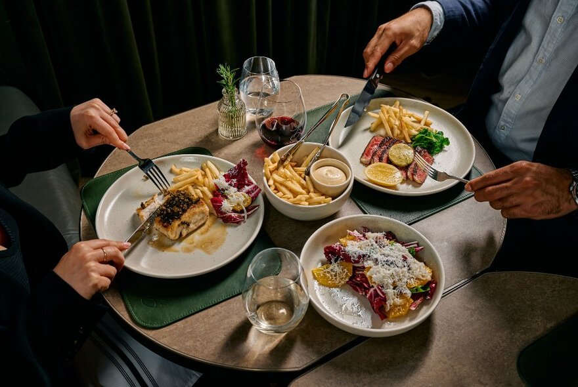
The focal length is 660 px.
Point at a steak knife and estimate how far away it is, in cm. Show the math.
Location: (364, 97)
Opposite edges: (339, 144), (391, 47)
Size in the image = √((391 − 339)² + (144 − 47)²) = 110 px
Physical size ≈ 20.9 cm
Distance from the camera = focal length × physical size ÷ size in the image = 660 × 20.9 ÷ 110 = 125.4 cm
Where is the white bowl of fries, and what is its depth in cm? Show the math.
Location: (301, 186)
Opposite edges: (263, 169), (346, 201)
Size in the image = √((346 − 263)² + (201 − 169)²) = 89 px
Physical size ≈ 14.0 cm
Distance from the camera = focal length × physical size ÷ size in the image = 660 × 14.0 ÷ 89 = 103.8 cm
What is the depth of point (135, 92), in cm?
165.0
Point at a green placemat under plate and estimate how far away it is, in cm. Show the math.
Location: (171, 291)
Opposite edges: (81, 195), (213, 304)
Size in the image = √((213 − 81)² + (304 − 195)²) = 171 px
Physical size ≈ 24.7 cm
Distance from the camera = focal length × physical size ÷ size in the image = 660 × 24.7 ÷ 171 = 95.3 cm
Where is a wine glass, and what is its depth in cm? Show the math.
Location: (275, 291)
Opposite edges: (274, 334), (276, 247)
Size in the image = √((276 − 274)² + (334 − 247)²) = 87 px
Physical size ≈ 11.7 cm
Distance from the camera = focal length × physical size ÷ size in the image = 660 × 11.7 ÷ 87 = 88.8 cm
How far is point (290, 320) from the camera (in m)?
0.89
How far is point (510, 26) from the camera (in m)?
1.24
